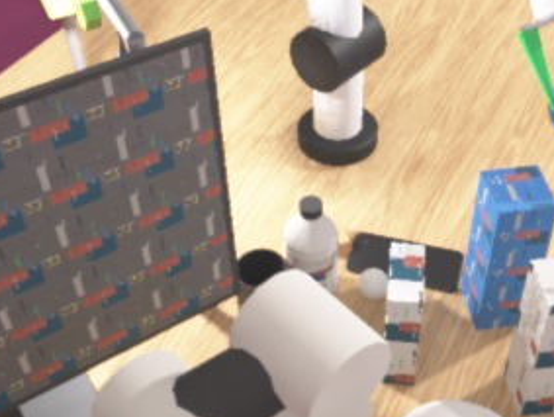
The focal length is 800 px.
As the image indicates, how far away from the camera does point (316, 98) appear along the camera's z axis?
121.6 cm

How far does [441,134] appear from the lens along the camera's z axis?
129.7 centimetres

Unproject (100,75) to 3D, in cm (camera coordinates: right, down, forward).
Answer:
(-14.5, -11.1, 66.8)

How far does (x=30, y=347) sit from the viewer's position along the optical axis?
0.82 metres

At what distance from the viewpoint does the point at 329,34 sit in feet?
3.64

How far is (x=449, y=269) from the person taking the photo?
1.08 m

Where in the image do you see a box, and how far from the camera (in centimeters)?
(506,241), 90.5 centimeters

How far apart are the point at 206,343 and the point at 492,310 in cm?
36.0

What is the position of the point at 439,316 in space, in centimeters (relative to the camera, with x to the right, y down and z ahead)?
(21.1, 13.9, 104.1)

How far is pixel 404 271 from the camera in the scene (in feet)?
2.92

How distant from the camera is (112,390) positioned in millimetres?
728

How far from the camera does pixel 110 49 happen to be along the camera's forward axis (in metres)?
1.51
